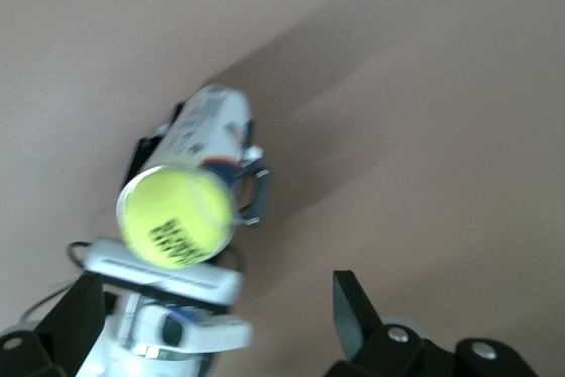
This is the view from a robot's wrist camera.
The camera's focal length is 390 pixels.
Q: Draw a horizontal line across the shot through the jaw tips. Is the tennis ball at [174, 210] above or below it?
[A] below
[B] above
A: [B]
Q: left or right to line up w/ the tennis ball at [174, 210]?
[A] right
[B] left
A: [B]
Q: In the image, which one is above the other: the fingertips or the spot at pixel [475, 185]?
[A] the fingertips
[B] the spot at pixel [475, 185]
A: [B]
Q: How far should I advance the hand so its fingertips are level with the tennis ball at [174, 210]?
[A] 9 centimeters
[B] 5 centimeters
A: [A]
